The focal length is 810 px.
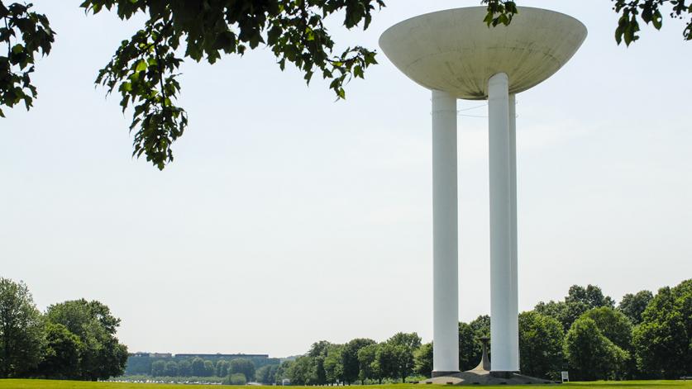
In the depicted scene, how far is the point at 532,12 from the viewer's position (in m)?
36.6

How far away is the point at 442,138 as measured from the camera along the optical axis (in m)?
40.3

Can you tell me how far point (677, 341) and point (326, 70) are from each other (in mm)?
54814

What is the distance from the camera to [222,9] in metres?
4.92

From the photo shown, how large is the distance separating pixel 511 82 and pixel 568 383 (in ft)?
52.8

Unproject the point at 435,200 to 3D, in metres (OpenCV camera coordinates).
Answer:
(4.40, 0.29, 39.91)

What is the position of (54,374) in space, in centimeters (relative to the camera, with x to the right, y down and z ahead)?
(-2100, 1300, 5844)

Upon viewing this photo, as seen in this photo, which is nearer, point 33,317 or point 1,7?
point 1,7

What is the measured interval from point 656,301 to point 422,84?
98.8ft

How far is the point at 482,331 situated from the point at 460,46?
3689 cm

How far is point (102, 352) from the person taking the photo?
2746 inches

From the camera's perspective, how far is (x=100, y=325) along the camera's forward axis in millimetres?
71438

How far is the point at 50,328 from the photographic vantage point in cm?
5884

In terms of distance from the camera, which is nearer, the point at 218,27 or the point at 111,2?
the point at 218,27

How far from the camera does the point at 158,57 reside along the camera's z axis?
7.85m

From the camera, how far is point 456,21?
1451 inches

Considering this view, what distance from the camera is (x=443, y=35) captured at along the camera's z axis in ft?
122

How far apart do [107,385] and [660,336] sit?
42831mm

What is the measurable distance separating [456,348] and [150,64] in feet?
110

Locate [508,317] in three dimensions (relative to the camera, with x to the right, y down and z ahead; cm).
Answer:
(745, 564, 3706)

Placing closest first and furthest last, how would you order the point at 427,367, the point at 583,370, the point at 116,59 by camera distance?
the point at 116,59
the point at 583,370
the point at 427,367

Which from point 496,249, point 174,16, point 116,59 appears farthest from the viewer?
point 496,249

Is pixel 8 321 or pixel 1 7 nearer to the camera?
pixel 1 7
